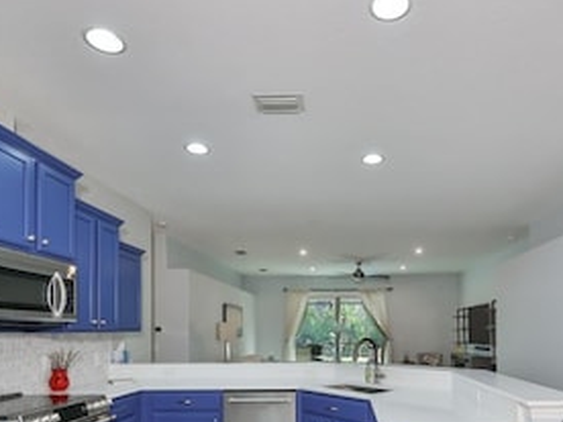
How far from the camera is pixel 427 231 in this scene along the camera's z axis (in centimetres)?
652

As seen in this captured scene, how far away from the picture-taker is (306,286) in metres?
11.4

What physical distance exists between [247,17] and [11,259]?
1820 millimetres

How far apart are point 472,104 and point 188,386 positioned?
3209mm

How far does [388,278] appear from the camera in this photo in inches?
442

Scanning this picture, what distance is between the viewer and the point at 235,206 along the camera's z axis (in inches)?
209

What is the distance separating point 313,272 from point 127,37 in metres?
8.76

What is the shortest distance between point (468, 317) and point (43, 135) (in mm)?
8467

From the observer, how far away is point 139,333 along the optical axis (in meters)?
5.45

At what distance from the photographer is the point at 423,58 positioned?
2489 millimetres

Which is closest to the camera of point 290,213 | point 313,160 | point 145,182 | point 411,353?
point 313,160

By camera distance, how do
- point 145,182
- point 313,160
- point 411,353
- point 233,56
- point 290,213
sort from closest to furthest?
1. point 233,56
2. point 313,160
3. point 145,182
4. point 290,213
5. point 411,353

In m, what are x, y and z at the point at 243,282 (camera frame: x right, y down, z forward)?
(-0.82, 1.73, 11.53)

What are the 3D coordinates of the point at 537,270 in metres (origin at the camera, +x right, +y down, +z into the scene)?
(2.80, 0.67, 5.30)

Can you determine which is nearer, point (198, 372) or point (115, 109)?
point (115, 109)

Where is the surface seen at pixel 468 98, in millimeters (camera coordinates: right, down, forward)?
(1046, -590, 2879)

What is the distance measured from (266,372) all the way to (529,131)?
9.91 ft

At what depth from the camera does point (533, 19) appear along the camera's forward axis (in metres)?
2.18

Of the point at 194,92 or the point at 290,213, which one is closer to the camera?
the point at 194,92

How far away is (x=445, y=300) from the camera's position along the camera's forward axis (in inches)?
434

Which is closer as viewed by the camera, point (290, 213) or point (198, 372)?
point (198, 372)

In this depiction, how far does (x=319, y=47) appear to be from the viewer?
2.43 metres

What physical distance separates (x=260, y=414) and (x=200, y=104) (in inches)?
98.3
